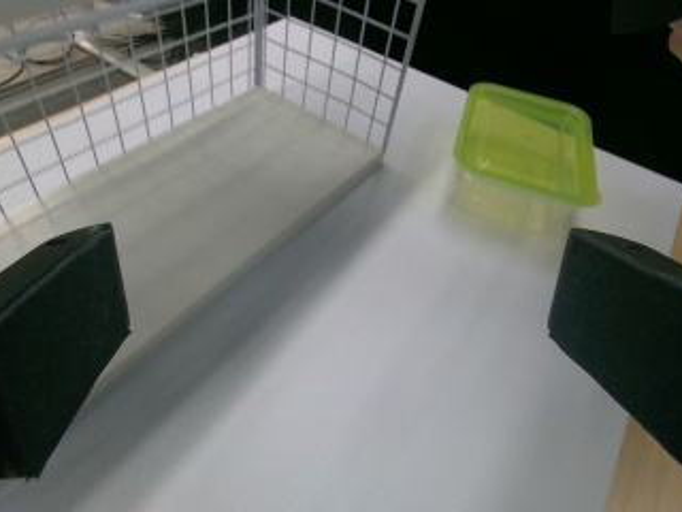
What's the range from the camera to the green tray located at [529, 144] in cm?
47.1
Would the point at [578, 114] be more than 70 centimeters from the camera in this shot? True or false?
False.
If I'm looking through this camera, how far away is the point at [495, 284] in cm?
35.3
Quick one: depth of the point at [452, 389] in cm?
28.9
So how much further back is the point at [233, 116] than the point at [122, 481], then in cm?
20.0
